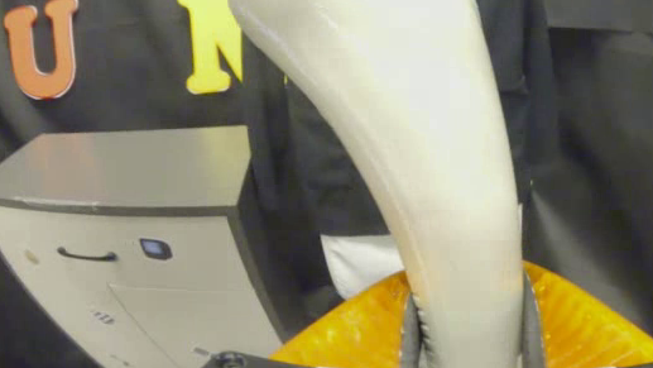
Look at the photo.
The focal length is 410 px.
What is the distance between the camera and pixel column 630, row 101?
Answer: 15 inches.
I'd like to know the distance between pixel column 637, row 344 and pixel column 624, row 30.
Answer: 19 inches.
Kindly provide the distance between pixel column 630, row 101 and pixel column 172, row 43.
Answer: 28 inches.
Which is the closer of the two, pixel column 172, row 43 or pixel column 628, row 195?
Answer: Pixel column 628, row 195.
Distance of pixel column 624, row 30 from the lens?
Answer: 14 inches.
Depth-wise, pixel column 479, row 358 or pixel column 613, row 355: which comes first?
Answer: Pixel column 613, row 355.
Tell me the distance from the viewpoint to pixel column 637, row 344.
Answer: 3 inches.
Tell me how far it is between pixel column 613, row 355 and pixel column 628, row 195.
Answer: 19 inches.
